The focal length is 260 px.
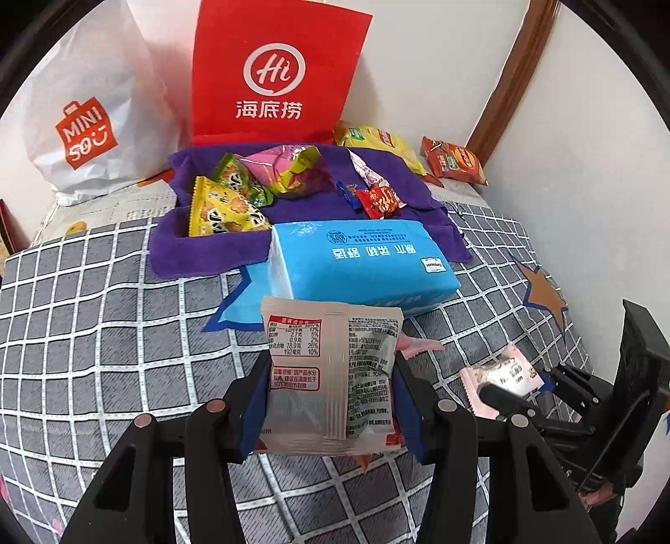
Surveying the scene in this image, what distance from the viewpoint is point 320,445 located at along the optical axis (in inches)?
3.70

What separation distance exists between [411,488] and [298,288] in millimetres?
176

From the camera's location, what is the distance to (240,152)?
0.321m

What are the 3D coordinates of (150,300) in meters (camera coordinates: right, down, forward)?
(-0.162, 0.009, 0.193)

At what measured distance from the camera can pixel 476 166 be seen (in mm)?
526

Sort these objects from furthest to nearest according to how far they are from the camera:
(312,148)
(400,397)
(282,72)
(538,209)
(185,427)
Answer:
(538,209), (282,72), (312,148), (400,397), (185,427)

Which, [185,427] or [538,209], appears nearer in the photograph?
[185,427]

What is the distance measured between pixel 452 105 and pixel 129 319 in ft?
2.429

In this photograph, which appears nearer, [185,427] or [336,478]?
[185,427]

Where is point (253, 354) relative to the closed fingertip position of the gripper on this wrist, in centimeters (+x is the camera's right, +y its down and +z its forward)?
(-5.9, 1.5, 6.2)

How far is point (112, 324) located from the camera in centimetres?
16.4

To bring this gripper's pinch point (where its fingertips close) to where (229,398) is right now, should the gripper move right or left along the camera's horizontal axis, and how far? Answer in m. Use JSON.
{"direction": "left", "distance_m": 0.034}

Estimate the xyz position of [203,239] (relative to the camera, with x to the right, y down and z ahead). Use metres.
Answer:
(-0.109, -0.043, 0.200)

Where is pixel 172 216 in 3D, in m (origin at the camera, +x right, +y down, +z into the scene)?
(-0.149, -0.070, 0.205)

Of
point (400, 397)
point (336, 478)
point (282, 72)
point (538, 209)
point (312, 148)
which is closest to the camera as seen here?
point (400, 397)

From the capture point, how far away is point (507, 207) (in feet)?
1.822

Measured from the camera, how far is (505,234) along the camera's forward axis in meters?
0.425

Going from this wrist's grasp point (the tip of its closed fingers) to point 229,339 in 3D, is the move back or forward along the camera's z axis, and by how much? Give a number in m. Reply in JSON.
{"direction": "forward", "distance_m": 0.062}

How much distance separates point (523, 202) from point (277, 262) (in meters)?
0.659

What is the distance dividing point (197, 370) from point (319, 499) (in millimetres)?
131

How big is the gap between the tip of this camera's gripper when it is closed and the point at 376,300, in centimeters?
6.9

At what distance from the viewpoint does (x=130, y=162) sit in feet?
0.796

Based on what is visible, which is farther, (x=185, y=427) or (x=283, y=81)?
(x=283, y=81)

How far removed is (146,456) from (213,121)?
15.43 inches

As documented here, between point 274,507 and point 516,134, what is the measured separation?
84.0 cm

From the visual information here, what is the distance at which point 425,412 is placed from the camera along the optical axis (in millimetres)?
72

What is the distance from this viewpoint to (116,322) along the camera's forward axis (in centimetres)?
16.6
